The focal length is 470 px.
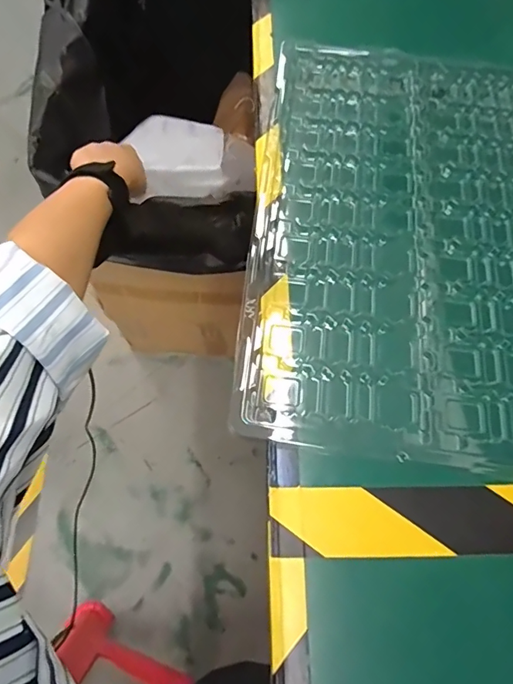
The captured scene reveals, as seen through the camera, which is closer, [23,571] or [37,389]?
[37,389]

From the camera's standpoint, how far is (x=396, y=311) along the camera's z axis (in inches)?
13.50

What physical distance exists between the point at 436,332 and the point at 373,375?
58mm

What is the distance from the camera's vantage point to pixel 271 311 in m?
0.336

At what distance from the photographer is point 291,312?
338 millimetres

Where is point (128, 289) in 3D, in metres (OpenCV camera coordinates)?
(-0.222, -0.093, 0.789)

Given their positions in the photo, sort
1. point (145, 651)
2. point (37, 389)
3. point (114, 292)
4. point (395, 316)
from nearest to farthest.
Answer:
point (37, 389)
point (395, 316)
point (114, 292)
point (145, 651)

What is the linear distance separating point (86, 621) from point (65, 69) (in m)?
0.883

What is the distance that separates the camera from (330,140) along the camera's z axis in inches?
15.62

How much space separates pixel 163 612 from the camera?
3.044 feet

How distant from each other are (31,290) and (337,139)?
28.2cm

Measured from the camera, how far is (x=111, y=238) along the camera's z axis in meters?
0.532

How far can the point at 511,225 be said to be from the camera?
379 millimetres

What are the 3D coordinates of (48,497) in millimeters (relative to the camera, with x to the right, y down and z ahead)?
(-432, 317, 970)

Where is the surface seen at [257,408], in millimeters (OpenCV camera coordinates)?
(0, 43, 314)

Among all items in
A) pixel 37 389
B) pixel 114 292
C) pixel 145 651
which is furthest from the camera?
pixel 145 651

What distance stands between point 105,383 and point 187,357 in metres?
0.193

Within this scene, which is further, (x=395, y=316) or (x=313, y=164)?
(x=313, y=164)

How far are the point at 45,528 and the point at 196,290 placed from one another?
602 millimetres

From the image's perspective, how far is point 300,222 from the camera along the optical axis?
365 millimetres

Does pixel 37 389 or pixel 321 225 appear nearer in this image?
pixel 37 389

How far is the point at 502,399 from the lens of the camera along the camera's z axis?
1.070ft

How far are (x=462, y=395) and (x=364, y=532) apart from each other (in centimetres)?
11.2
